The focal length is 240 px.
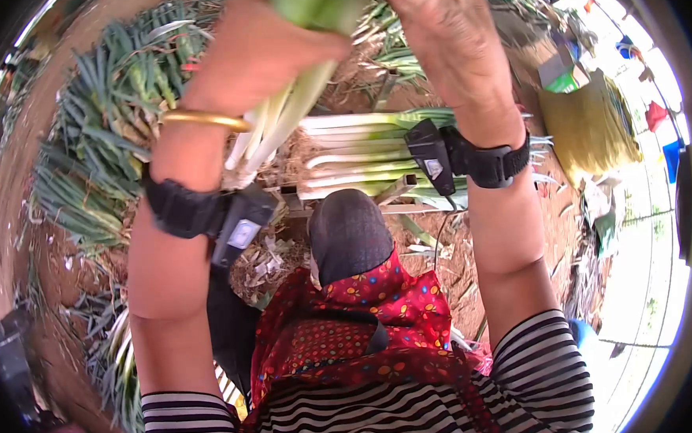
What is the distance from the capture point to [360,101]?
0.968 meters

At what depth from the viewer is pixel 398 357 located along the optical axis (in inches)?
9.38

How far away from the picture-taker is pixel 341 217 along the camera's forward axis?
394 millimetres

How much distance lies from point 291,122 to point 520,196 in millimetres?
219

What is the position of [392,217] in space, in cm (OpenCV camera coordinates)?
(17.5, 0.5, 90.0)

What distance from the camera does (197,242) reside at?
0.154 metres

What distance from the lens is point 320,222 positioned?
0.425m

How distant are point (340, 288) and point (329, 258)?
6.0 cm

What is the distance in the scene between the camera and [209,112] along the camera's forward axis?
0.375 feet

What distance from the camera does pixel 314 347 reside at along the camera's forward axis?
0.334 meters

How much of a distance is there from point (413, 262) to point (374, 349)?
632 millimetres

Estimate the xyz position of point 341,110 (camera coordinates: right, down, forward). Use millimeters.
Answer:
(-15, -462, 992)

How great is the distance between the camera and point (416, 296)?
0.390m

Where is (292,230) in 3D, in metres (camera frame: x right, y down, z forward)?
(-0.190, 0.052, 0.855)

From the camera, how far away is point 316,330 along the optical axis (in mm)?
378
